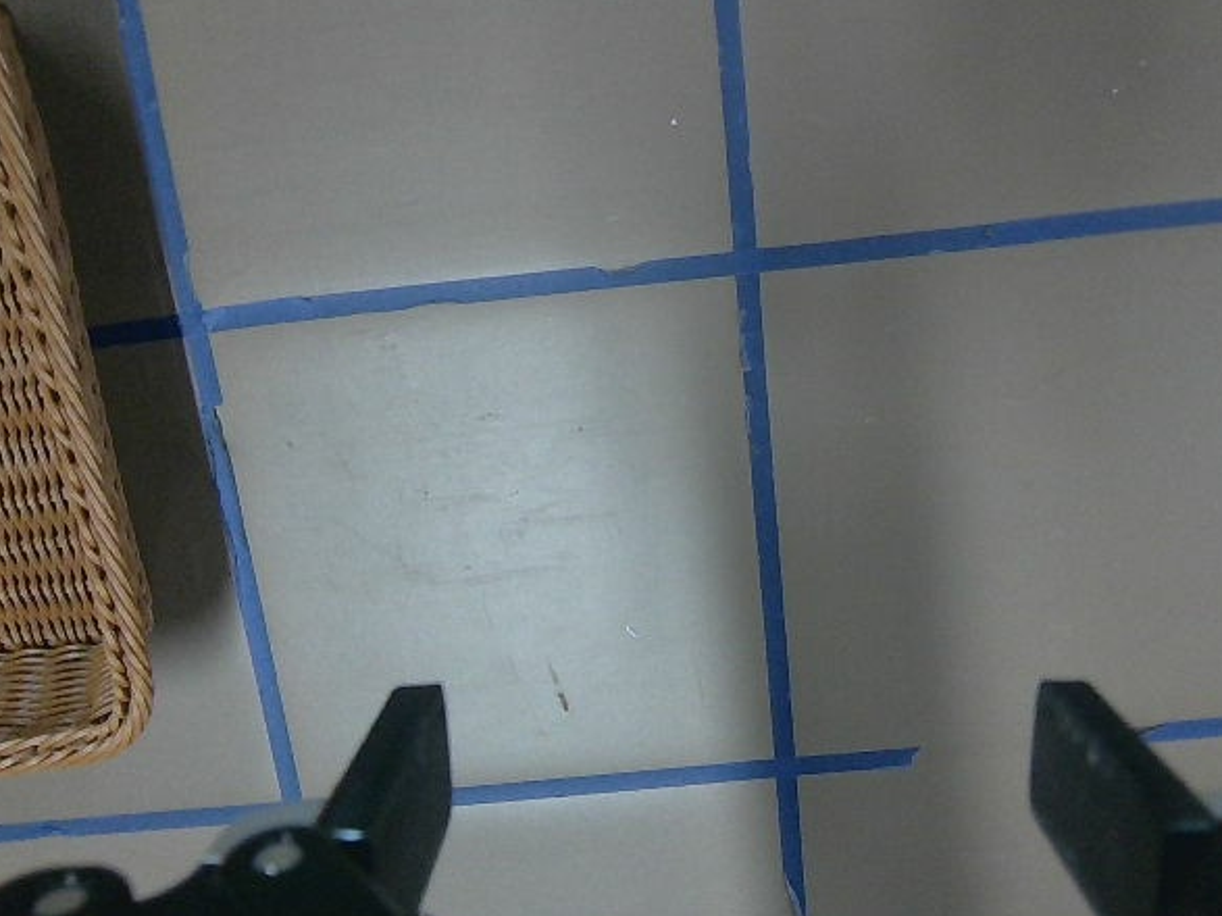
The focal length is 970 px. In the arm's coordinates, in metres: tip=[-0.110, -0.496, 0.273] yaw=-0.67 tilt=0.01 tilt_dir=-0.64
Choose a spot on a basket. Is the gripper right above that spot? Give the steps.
Basket: at (65, 586)
Spot straight below the gripper: (704, 429)
Gap right in the picture ≈ -0.281 m
Gap up in the picture ≈ -0.063 m
Picture right, in the arm's axes = (cos(yaw), sin(yaw)) = (cos(-0.67), sin(-0.67)) = (0.784, -0.621)
Picture up, in the arm's axes = (-sin(yaw), cos(yaw)) = (0.621, 0.784)
Move = gap right × picture right + gap up × picture up = -0.281 × (0.784, -0.621) + (-0.063) × (0.621, 0.784) = (-0.259, 0.125) m
Goal = tip + move = (-0.110, -0.496) + (-0.259, 0.125) = (-0.369, -0.371) m
Length of the move = √((-0.259)² + 0.125²) = 0.288 m
Lined up (within 0.02 m)? 0.288 ≥ 0.02, so no
